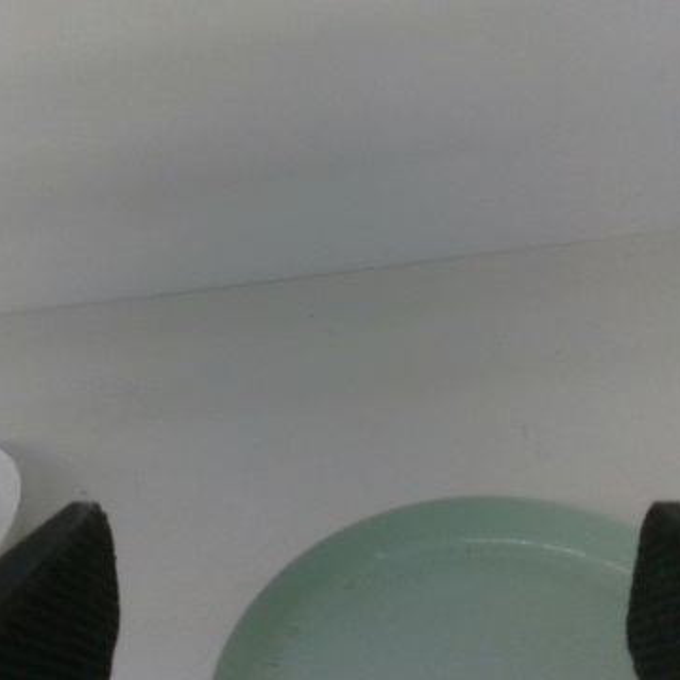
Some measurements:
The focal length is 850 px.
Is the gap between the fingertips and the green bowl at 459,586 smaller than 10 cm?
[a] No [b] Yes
a
